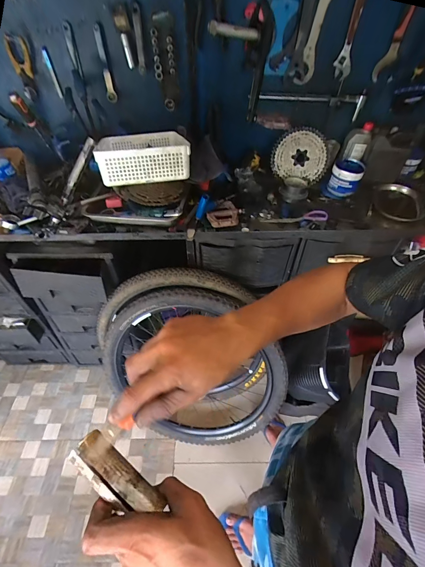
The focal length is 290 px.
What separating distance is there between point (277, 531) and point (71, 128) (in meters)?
1.233

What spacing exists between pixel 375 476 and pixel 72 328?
128.8 cm

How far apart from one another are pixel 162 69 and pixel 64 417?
1.463m

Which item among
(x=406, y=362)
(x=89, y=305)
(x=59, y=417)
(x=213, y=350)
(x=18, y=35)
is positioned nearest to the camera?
(x=406, y=362)

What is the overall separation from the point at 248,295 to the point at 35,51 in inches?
39.44

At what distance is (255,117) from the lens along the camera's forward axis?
0.808 m

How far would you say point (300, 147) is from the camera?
103.1 cm

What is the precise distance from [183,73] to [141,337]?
0.919m

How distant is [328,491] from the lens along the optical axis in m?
0.301

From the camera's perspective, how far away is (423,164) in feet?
3.482

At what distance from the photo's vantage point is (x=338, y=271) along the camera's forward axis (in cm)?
40.2

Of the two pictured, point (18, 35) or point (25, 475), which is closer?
point (18, 35)

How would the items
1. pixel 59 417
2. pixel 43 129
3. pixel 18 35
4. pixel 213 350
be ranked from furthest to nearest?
1. pixel 59 417
2. pixel 43 129
3. pixel 18 35
4. pixel 213 350

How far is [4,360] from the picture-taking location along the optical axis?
58.14 inches

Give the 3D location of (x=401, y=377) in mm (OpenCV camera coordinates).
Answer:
(151, 76, 233)

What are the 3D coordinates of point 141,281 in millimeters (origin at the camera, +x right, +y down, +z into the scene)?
(-250, -8, 1017)

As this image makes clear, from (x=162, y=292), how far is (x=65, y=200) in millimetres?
408

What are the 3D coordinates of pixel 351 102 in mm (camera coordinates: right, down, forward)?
(487, -636, 1017)

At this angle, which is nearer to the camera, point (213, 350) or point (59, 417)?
point (213, 350)

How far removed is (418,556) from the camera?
174 mm

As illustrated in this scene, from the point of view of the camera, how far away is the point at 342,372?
124.0 centimetres

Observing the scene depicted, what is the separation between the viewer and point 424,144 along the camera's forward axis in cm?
102.4

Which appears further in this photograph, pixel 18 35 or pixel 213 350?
pixel 18 35
